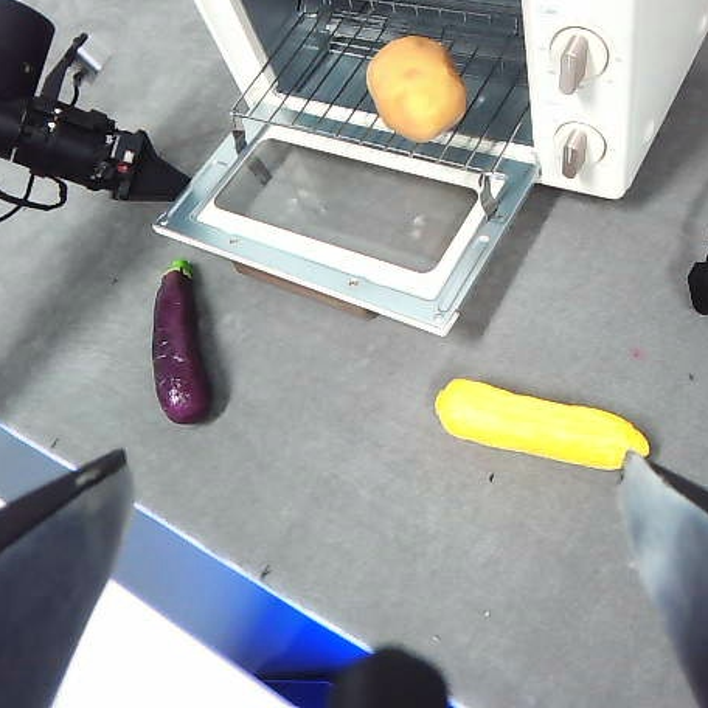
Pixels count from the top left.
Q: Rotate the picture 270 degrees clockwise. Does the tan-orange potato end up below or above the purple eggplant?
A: Above.
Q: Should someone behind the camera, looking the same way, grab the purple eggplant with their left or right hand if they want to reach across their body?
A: Right.
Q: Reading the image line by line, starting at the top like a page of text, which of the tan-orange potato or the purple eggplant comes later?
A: The purple eggplant.
